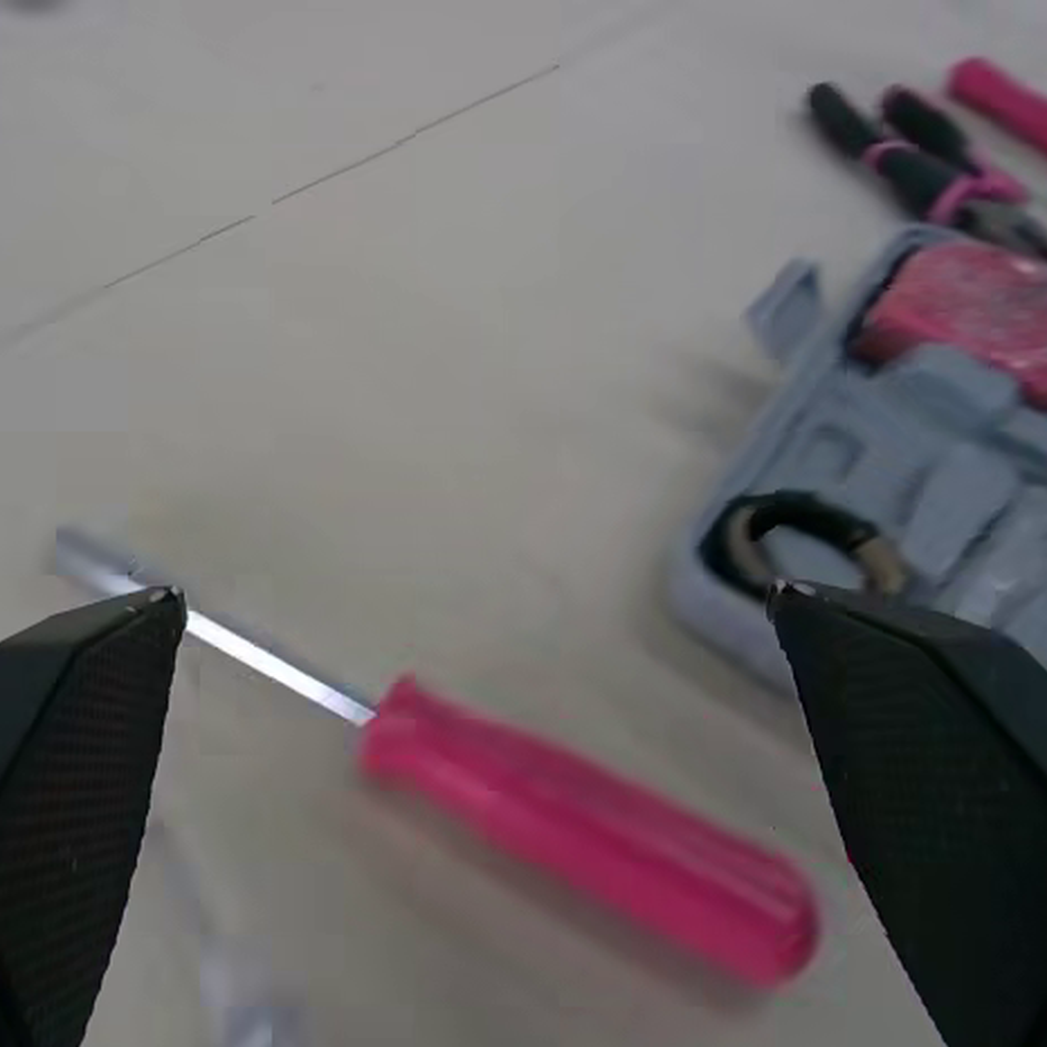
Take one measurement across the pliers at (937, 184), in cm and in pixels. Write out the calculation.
True span ≈ 3.6 cm
Edges: (913, 212), (970, 146)
Apparent span = √((970 - 913)² + (212 - 146)²) = 87 px
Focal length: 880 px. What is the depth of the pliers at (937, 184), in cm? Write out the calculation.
Distance from the camera = focal length × true span / apparent span = 880 × 3.6 / 87 = 36.4 cm
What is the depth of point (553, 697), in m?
0.199
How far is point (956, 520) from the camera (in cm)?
22.7
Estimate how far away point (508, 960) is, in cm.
16.1
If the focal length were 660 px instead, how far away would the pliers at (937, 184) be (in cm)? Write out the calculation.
Distance from the camera = focal length × true span / apparent span = 660 × 3.6 / 87 = 27.3 cm
